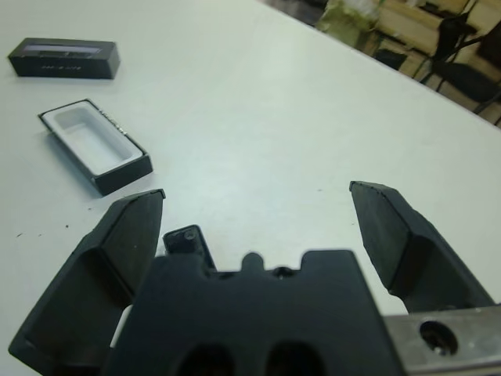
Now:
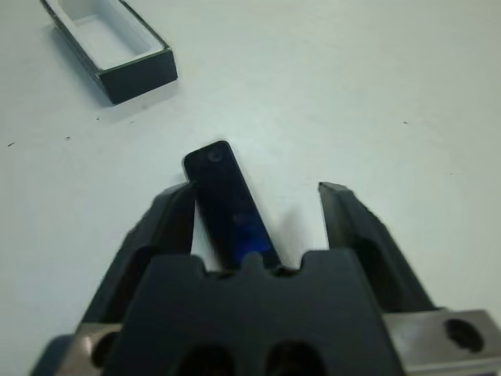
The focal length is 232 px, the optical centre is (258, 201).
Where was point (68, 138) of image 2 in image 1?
[67, 226]
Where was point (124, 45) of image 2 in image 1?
[108, 148]
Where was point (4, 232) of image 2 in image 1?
[17, 306]
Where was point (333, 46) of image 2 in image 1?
[268, 139]
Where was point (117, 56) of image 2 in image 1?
[105, 160]
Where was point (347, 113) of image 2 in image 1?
[279, 189]
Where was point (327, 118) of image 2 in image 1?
[265, 194]
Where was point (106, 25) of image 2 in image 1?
[93, 132]
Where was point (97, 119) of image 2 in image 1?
[89, 209]
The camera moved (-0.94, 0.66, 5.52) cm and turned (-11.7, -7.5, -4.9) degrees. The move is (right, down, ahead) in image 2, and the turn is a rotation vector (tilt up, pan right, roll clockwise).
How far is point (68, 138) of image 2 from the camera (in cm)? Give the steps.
Match in image 1: (67, 226)
Lens distortion: small
Corrected for the turn = (67, 226) rotated by (11.7, 7.5, 4.9) degrees = (113, 165)
Shift in x = 113 − 68 = 45 px
Pixels from centre = 113 − 258 = -145 px
Depth = (focal length × move right − pixels from centre × move ahead) / shift = (232 × (-0.94) − (-145) × 5.52) / 45 = (-218.08 − (-800.4)) / 45 = 582.32 / 45 = 12.9 cm
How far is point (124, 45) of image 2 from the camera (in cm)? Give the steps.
Match in image 1: (108, 148)
Lens distortion: small
Corrected for the turn = (108, 148) rotated by (11.7, 7.5, 4.9) degrees = (146, 89)
Shift in y = 89 − 45 = 44 px
Pixels from centre = 89 − 201 = -112 px
Depth = (focal length × move down − pixels from centre × move ahead) / shift = (232 × 0.66 − (-112) × 5.52) / 44 = (153.12 − (-618.24)) / 44 = 771.36 / 44 = 17.5 cm
